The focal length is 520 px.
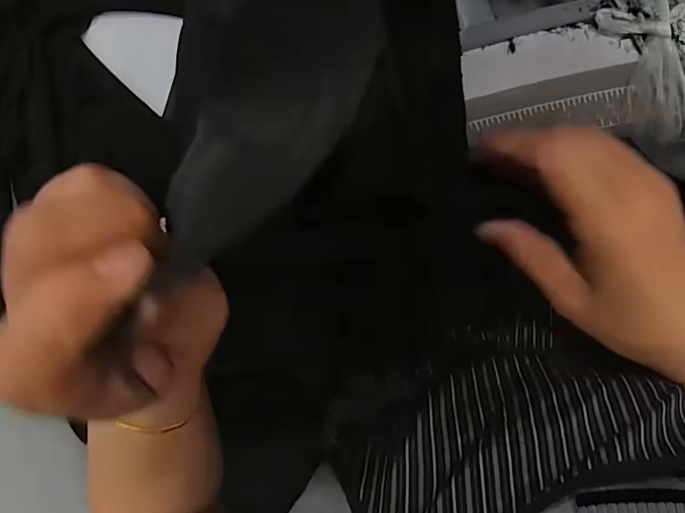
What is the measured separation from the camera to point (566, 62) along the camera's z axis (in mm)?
249

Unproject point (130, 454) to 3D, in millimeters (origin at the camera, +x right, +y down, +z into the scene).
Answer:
(-123, 108, 264)

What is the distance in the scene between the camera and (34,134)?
375mm

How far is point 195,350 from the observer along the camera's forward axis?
6.32 inches

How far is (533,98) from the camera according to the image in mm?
264

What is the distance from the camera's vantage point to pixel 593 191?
0.680ft

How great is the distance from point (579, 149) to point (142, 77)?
0.294 m

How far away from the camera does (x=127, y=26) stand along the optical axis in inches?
13.72

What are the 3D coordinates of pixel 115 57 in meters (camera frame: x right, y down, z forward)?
(-0.173, -0.156, 0.353)

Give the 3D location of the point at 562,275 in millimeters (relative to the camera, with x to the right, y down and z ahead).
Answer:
(106, 7, 237)

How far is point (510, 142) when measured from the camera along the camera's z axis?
234mm

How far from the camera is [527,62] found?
257mm

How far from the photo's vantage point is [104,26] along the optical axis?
355mm
